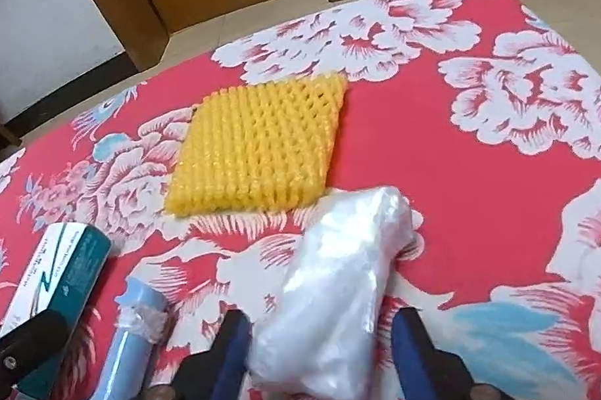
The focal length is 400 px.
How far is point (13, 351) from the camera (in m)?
0.12
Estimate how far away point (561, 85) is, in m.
0.17
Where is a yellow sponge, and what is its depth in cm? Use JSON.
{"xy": [258, 144], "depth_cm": 18.0}
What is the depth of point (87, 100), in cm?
168.1
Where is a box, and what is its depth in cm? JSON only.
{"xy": [69, 257], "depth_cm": 16.3}
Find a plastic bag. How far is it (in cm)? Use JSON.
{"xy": [313, 346], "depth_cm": 11.1}
